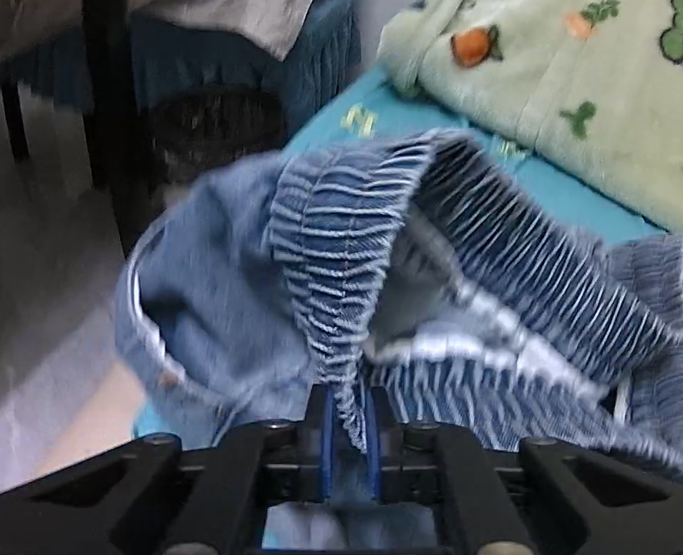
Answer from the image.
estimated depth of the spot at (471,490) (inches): 3.0
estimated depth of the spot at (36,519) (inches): 2.4
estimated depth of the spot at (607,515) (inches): 2.5
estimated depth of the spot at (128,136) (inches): 27.0
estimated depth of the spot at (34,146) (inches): 46.0
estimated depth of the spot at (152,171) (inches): 29.8
